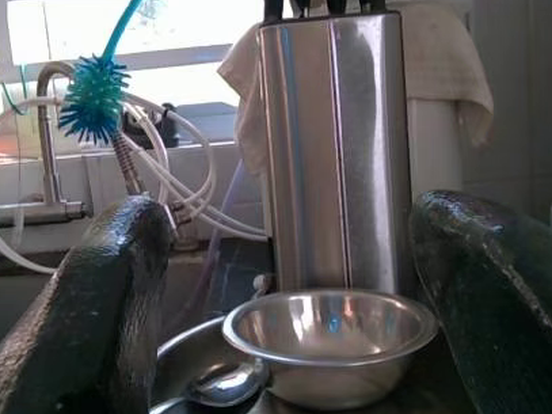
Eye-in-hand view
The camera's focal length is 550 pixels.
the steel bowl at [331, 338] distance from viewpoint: 34.4 cm.
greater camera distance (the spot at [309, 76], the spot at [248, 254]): The spot at [248, 254].
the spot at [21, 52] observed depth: 69.3 cm.
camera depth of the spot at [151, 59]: 70.3 cm.
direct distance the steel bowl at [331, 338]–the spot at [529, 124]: 49.9 cm.
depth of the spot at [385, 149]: 39.6 cm.
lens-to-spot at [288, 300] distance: 37.0 cm.
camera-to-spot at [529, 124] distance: 70.8 cm.
